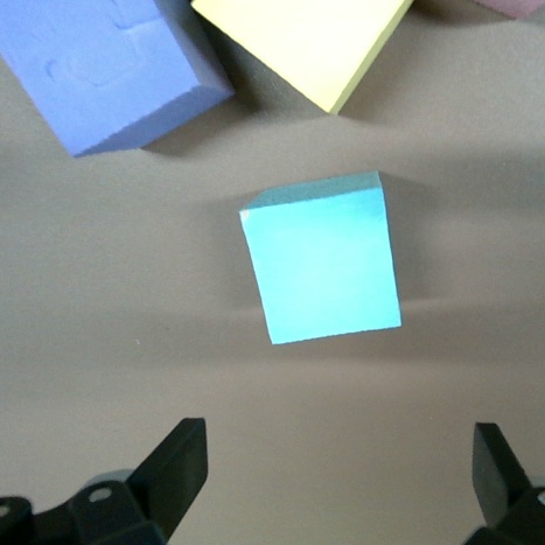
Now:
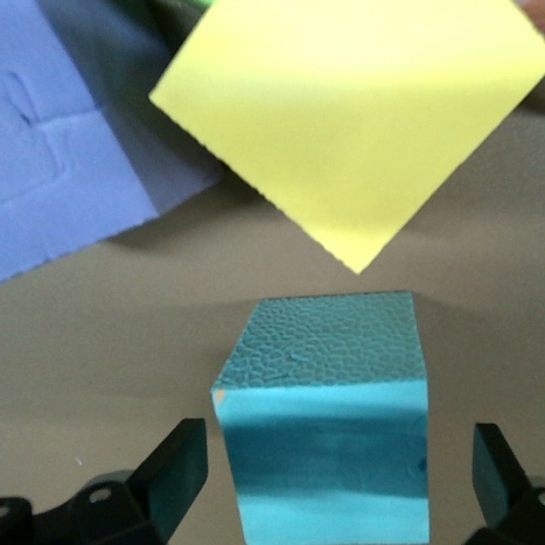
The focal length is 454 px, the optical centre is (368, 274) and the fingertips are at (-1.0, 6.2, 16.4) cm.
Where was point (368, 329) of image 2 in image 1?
[345, 183]
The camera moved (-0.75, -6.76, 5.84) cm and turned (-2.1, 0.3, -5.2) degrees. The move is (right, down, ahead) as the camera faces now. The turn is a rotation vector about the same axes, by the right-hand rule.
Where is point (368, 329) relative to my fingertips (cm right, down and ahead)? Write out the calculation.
Same point in image 1: (345, 183)
Lens distortion: small
With the camera's turn undone = (345, 183) rotated by (2.1, -0.3, 5.2) degrees = (352, 164)
Parallax in y = 164 - 329 = -165 px
Pixels from centre = 164 - 274 = -110 px
Depth = (focal length * move down - pixels from centre * move ahead) / parallax = (454 * (-6.76) - (-110) * 5.84) / (-165) = (-3069.04 - (-642.4)) / (-165) = -2426.64 / (-165) = 14.7 cm
Right of the camera = (x - centre x) * depth / focal length = (368 - 368) * 14.7 / 454 = 0.0 cm
Down from the camera = (y - centre y) * depth / focal length = (329 - 274) * 14.7 / 454 = 1.8 cm
From the fingertips = (right, down, depth) - fingertips = (0.0, 1.8, 14.7) - (-1.0, 6.2, 16.4) = (1.0, -4.4, -1.7) cm
Would closing now pinch that exact spot? no
